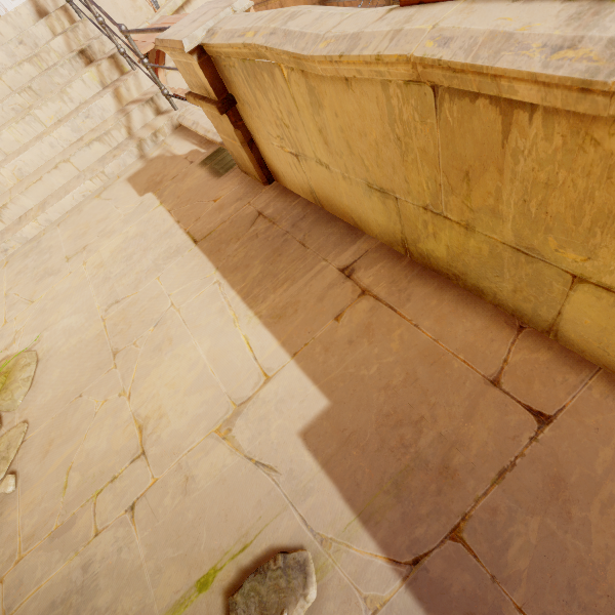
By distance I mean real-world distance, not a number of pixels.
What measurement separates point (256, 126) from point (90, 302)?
83.1 inches

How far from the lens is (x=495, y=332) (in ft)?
5.08

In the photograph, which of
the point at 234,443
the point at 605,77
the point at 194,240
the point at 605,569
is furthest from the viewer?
the point at 194,240

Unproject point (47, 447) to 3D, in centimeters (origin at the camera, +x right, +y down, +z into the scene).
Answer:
(-172, 93, 220)

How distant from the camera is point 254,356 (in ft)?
6.52

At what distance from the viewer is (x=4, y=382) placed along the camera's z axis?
265cm

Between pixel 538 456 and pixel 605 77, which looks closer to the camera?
pixel 605 77

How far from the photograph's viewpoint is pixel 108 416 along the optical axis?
7.07 ft

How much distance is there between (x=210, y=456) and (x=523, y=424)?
1479 mm

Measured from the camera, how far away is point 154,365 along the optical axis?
2.26 meters

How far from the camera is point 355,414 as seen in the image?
1582 mm

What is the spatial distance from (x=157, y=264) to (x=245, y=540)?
7.49ft

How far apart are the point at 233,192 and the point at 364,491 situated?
272 cm

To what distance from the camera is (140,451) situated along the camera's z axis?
1915 millimetres

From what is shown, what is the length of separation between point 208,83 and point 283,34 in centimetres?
103

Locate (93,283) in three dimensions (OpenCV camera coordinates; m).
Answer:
(-2.03, -0.23, 3.14)

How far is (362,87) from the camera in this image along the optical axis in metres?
1.28

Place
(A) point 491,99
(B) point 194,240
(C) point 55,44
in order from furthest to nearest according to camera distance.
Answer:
(C) point 55,44
(B) point 194,240
(A) point 491,99

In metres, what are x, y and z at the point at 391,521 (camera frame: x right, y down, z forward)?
(0.33, 0.85, 1.30)

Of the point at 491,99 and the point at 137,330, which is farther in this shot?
the point at 137,330

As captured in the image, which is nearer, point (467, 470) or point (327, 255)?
point (467, 470)

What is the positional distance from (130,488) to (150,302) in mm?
1363

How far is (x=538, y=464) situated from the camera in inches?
48.4
